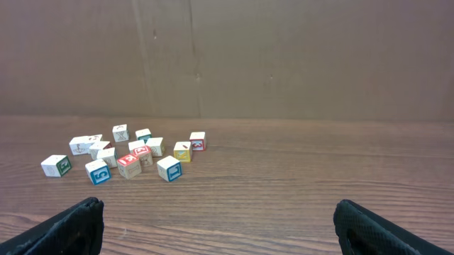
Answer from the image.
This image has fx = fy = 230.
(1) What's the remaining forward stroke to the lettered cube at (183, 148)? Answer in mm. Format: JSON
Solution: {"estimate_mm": 314}
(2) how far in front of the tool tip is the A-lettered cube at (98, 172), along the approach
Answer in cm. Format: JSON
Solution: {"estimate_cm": 25.9}
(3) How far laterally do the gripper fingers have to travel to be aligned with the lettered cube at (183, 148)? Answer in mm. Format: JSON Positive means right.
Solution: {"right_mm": -82}
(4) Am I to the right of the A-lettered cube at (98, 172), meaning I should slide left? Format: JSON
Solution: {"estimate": true}
